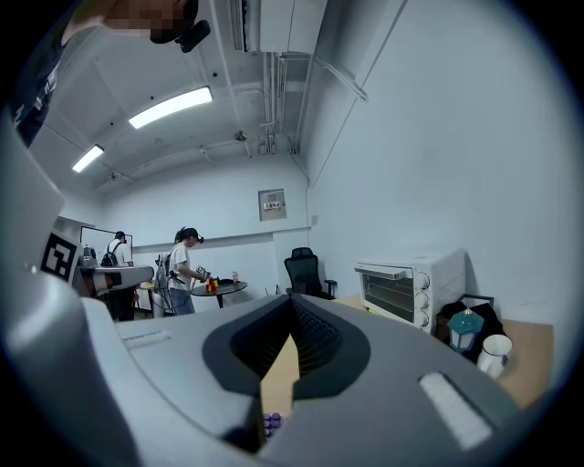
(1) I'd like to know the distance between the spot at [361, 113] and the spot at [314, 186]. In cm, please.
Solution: Approximately 138.1 centimetres
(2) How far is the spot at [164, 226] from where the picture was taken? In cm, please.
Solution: Approximately 206.7 centimetres
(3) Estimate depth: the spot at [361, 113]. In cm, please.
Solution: Approximately 75.3 centimetres
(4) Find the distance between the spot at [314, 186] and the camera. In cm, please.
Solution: Approximately 211.9 centimetres
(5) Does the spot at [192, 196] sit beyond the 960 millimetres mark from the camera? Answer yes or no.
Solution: Yes
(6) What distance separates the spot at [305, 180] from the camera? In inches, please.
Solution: Approximately 95.3 inches
